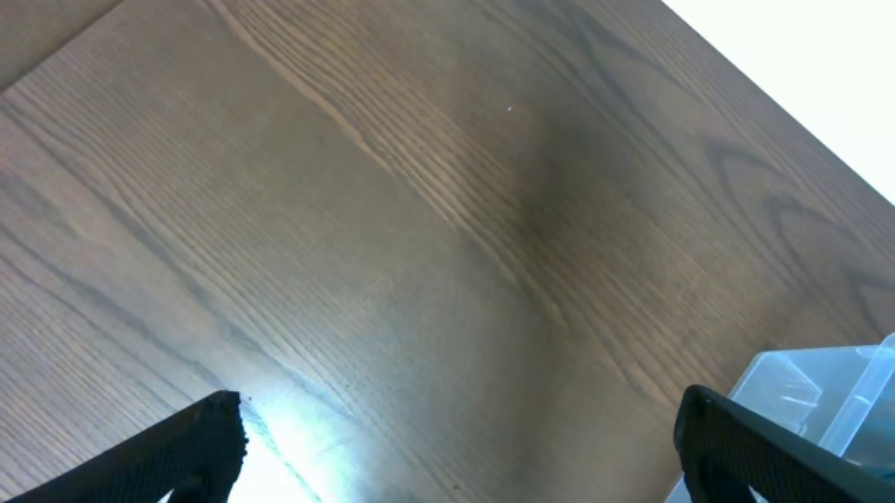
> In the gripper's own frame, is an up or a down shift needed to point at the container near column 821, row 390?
It's down in the gripper's frame.
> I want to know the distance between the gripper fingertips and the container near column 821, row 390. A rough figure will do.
About 41 cm straight-line.
